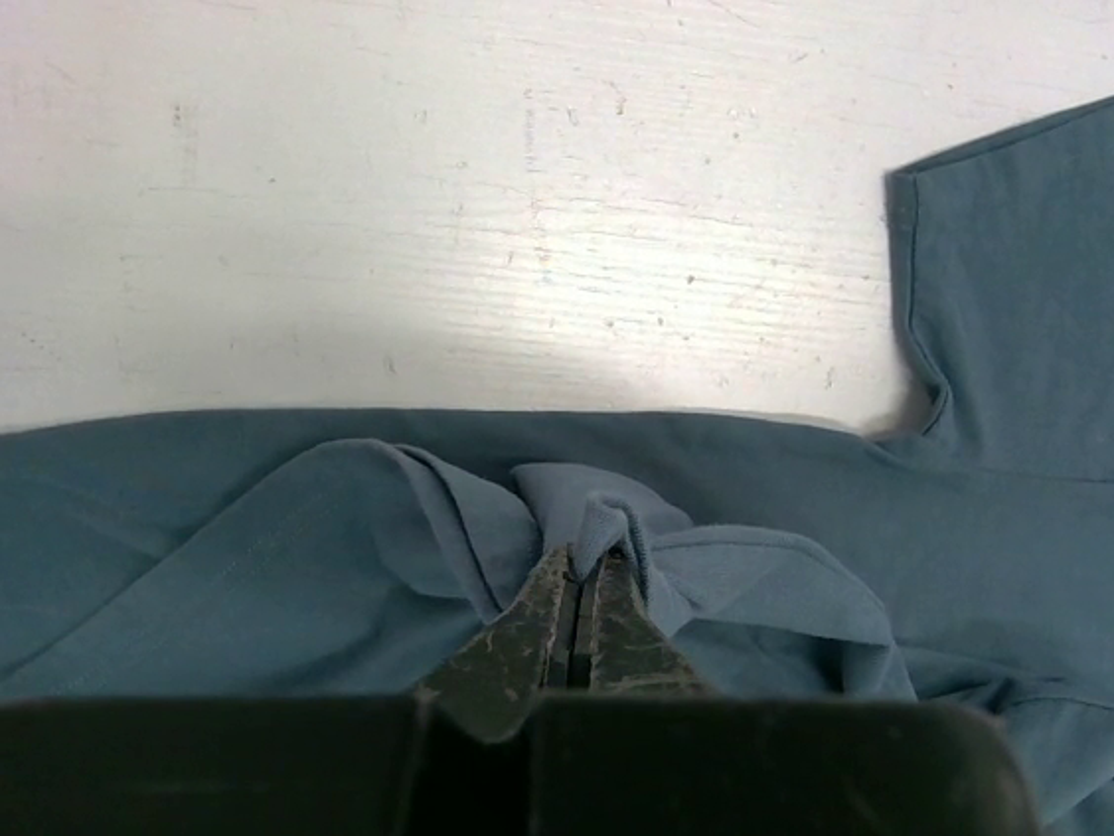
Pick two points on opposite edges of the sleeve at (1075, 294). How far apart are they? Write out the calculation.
Actual span ≈ 15.2 cm
Edge pixels: (1075, 111), (1075, 479)
Span in the image = 479 - 111 = 368 px
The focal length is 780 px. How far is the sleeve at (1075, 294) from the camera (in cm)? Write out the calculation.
Distance = focal length * actual span / span in the image = 780 * 15.2 / 368 = 32.2 cm
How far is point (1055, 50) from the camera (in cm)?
30.2
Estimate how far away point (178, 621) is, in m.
0.26
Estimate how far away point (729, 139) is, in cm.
27.9
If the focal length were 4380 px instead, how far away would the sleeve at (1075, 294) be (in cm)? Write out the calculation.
Distance = focal length * actual span / span in the image = 4380 * 15.2 / 368 = 180.9 cm
